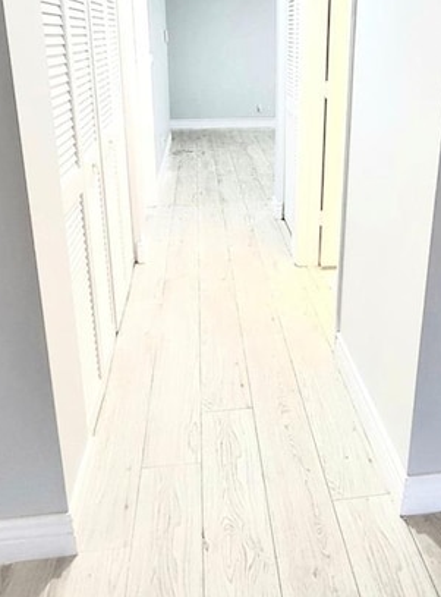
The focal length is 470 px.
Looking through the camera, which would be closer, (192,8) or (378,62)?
(378,62)

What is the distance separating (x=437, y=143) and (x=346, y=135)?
737 mm

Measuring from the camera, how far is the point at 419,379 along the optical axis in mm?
1356

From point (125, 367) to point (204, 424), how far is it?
48 cm

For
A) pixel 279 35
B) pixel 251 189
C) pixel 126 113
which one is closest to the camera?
pixel 126 113

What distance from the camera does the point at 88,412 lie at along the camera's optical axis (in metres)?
1.76

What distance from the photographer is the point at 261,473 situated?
1.70 metres

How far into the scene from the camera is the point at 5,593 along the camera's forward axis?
145cm

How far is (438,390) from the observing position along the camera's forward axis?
1.37 m

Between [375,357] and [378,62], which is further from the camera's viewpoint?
[375,357]

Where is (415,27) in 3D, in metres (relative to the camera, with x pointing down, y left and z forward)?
(-0.71, -0.52, 1.06)

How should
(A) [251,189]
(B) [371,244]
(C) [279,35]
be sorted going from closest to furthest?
(B) [371,244], (C) [279,35], (A) [251,189]

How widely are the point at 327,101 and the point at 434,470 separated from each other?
1.82m

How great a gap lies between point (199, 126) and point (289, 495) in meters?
5.79

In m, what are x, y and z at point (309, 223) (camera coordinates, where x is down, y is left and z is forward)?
(-0.49, -0.55, 2.78)

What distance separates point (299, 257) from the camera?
9.44 ft

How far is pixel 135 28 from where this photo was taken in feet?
9.29

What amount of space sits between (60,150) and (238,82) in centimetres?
556

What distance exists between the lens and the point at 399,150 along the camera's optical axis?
4.16 feet

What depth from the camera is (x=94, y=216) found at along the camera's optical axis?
1852 millimetres

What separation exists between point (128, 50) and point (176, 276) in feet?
4.47

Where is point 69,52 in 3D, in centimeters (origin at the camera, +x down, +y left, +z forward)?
(-81, 50, 139)

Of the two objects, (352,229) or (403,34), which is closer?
(403,34)
